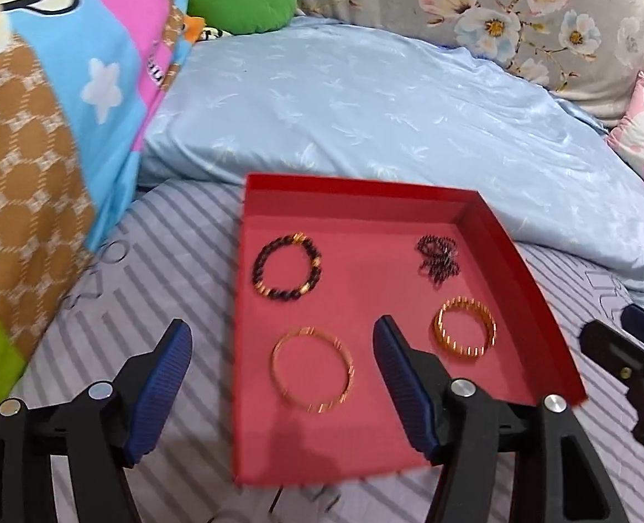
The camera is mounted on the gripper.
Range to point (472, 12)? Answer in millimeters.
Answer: approx. 754 millimeters
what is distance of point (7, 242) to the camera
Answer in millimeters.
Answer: approx. 154 millimeters
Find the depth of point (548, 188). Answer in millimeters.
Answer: approx. 414 millimeters
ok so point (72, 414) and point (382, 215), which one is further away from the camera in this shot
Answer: point (382, 215)
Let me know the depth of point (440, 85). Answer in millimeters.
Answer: approx. 627 millimeters
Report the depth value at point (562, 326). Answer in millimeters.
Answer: approx. 287 millimeters
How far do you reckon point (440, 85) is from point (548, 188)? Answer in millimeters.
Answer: approx. 349 millimeters
